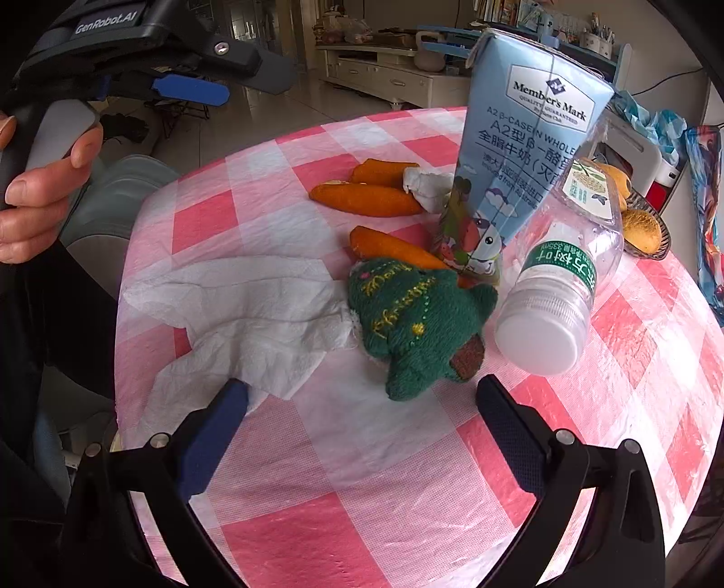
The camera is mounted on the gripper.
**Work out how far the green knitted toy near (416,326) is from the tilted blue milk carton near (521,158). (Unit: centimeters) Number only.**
7.3

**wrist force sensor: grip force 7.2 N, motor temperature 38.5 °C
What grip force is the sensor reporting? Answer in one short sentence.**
The grip force is 7.2 N.

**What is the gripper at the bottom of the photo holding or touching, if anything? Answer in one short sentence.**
The gripper's jaws are open and it isn't holding anything.

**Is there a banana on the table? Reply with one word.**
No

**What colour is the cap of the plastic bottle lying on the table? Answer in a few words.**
Translucent white

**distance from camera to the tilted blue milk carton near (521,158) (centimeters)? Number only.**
7.6

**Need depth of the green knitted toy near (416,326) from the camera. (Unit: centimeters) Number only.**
10.1

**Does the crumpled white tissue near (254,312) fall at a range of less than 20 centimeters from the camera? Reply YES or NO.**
YES.

